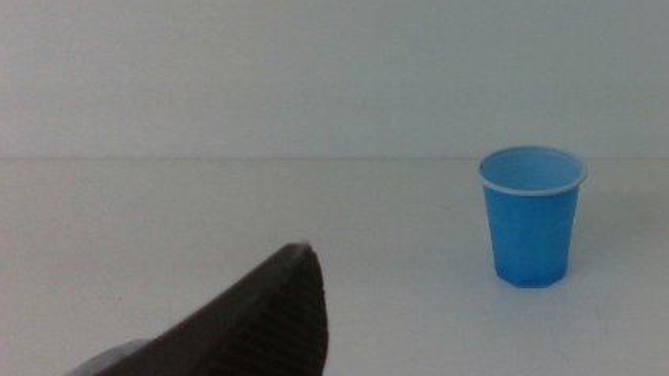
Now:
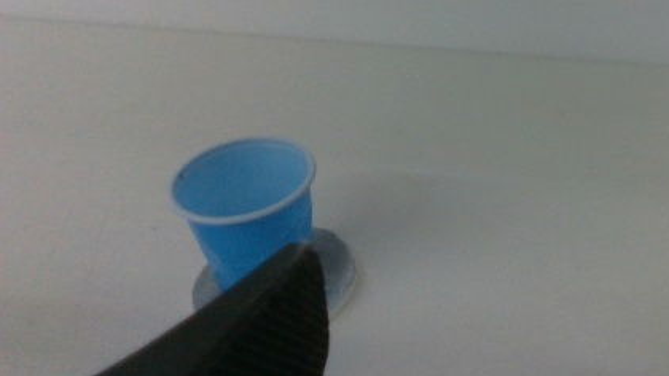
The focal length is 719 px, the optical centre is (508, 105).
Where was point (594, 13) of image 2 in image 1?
[477, 111]
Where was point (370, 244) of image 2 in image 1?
hidden
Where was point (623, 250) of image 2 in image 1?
[513, 330]
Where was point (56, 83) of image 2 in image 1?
out of view
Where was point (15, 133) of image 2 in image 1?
out of view
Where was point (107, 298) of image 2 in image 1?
out of view
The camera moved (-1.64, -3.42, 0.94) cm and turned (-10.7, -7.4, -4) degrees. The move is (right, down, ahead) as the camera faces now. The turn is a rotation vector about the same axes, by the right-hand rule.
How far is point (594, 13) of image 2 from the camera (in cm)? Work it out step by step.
Match in image 1: (477, 111)
Lens distortion: small
Corrected for the turn = (477, 111) rotated by (10.7, 7.4, 4) degrees = (575, -24)
Shift in y = -24 - 13 = -37 px
Pixels from centre = -24 - 105 = -129 px
Depth = (focal length * move down - pixels from centre * move ahead) / shift = (719 * (-3.42) - (-129) * 0.94) / (-37) = (-2458.98 - (-121.26)) / (-37) = -2337.72 / (-37) = 63.2 cm
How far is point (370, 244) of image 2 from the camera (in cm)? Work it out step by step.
Match in image 1: hidden, so can't triangulate
Depth by eye ~ 44.0 cm
